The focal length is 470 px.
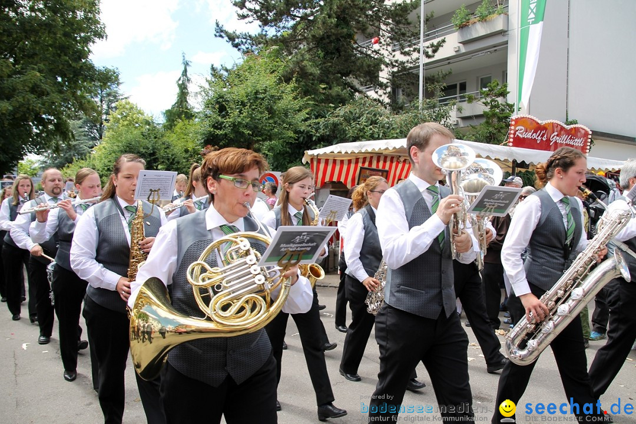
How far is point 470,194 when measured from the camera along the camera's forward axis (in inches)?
138

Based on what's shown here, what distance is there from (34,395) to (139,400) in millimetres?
1049

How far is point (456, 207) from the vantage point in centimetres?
241

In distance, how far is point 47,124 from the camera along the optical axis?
19.5 meters

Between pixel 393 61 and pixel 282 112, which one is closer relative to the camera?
pixel 282 112

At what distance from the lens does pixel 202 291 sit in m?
2.07

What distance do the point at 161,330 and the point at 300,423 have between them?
2348 mm

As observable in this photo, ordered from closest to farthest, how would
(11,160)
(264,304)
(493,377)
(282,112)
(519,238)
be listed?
(264,304) → (519,238) → (493,377) → (282,112) → (11,160)

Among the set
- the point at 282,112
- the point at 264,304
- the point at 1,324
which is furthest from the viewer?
the point at 282,112

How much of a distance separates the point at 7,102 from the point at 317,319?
55.5 feet

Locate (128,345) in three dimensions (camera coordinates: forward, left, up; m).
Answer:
(3.31, 1.35, -0.95)

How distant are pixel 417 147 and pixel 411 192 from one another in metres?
0.28

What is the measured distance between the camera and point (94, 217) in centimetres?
342

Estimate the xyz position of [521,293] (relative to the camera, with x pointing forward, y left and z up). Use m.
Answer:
(3.26, -1.42, -0.57)

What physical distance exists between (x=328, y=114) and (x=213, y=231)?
562 inches

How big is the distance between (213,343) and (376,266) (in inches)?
116

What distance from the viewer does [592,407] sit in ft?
10.4

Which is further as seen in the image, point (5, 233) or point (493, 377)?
point (5, 233)

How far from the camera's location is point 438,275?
272 cm

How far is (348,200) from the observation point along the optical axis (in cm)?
593

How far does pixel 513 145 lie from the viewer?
10.2 metres

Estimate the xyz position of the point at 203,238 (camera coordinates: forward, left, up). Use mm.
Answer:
(2166, 532, -123)

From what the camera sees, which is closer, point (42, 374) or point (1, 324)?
point (42, 374)
